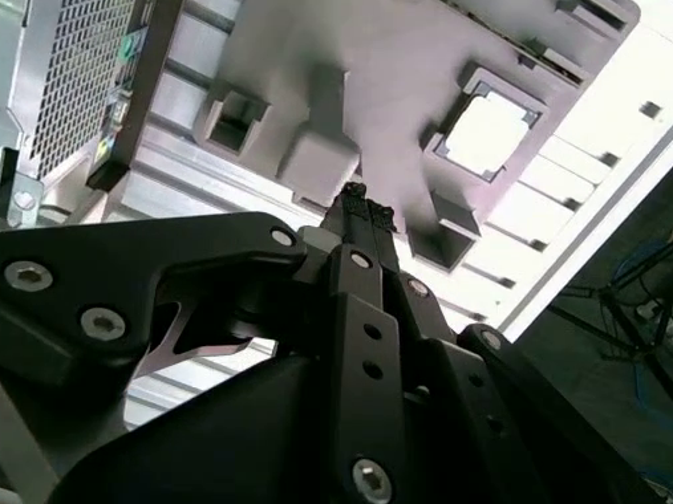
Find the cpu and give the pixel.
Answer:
[486, 134]

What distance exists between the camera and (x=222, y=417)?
0.227ft

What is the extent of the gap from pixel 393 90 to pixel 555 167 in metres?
0.132

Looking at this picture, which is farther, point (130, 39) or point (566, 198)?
point (566, 198)

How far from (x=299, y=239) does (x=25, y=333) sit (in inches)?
2.53

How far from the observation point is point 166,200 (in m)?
0.396

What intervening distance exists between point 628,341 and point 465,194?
1075mm

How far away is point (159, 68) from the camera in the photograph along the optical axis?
0.328 meters

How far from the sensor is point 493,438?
0.080 m

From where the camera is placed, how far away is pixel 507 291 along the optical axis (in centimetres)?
43.7

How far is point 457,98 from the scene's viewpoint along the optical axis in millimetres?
349

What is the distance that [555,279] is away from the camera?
16.92 inches

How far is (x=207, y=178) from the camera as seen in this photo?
0.387 meters

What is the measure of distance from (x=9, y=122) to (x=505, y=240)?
1.109 feet

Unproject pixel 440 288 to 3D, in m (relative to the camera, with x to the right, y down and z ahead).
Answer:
(0.085, 0.030, 0.437)

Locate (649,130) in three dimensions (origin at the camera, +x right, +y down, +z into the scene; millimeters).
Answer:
(214, -83, 366)

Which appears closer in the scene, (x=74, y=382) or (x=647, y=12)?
(x=74, y=382)

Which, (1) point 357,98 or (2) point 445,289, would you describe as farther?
(2) point 445,289
